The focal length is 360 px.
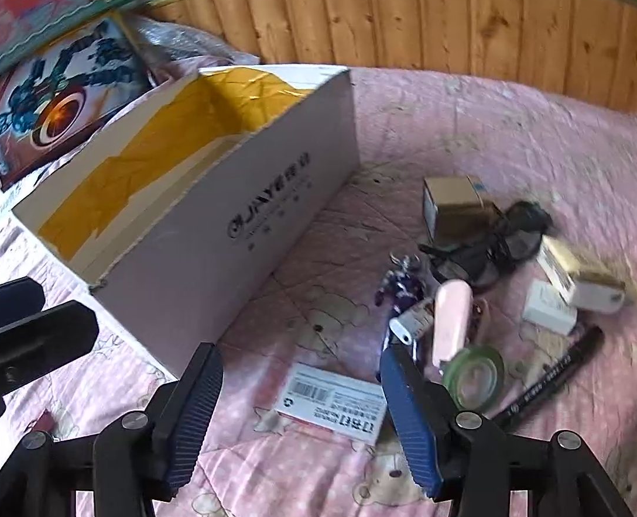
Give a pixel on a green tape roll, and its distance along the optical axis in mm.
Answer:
(474, 376), 223 mm

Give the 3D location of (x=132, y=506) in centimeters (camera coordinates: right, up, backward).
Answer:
(-3.3, -4.5, -4.7)

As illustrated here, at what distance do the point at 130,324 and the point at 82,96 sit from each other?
716mm

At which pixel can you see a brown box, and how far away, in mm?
(456, 205), 277 mm

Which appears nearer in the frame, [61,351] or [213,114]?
[61,351]

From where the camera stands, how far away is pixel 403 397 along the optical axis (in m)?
0.092

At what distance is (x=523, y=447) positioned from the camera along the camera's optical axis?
68 millimetres

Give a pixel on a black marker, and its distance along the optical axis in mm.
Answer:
(553, 379), 200 mm

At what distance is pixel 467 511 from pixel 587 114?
62.7 centimetres

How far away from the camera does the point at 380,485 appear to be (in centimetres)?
18.6

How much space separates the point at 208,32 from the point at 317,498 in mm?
904

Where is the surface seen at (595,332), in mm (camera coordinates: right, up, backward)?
(218, -58, -217)

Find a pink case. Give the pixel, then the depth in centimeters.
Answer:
(451, 323), 22.4 centimeters

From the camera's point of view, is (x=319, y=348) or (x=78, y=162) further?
(x=78, y=162)

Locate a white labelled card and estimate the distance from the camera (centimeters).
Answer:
(331, 399), 23.0 centimeters

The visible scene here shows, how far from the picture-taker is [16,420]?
0.231 metres

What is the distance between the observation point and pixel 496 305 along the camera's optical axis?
0.846 feet

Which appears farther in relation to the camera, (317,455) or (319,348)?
(319,348)

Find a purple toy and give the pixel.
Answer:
[401, 290]

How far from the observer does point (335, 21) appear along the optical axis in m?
0.590

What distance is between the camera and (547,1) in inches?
14.97

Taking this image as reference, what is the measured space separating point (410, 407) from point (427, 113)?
479mm

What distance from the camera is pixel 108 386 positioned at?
25.3cm
